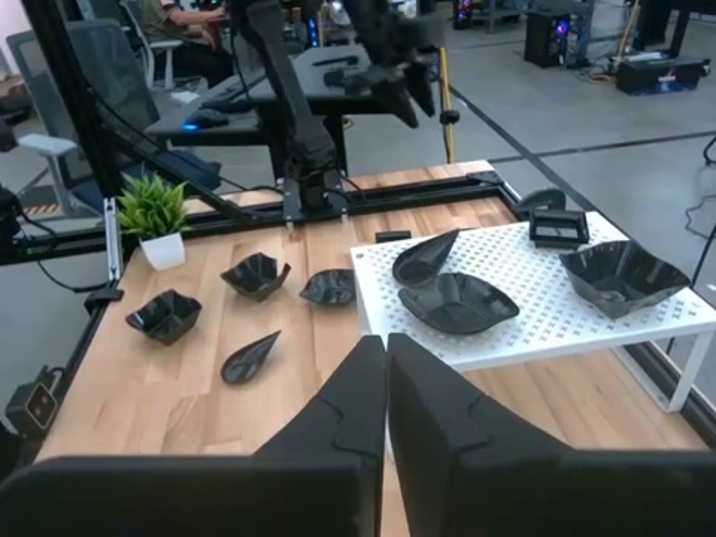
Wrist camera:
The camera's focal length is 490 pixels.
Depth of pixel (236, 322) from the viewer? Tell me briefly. 711 mm.
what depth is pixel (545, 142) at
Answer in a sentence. The depth is 3328 mm.
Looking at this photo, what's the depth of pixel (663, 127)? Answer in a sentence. I'd estimate 3368 mm.
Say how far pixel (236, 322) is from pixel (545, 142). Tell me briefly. Around 3133 mm, point to point.
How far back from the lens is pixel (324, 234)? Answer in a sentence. It's about 902 mm away.
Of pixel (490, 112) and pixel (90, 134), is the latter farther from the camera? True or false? false
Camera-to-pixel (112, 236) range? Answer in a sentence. That's 837 mm.
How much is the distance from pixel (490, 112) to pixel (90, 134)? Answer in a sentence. I get 3605 mm.
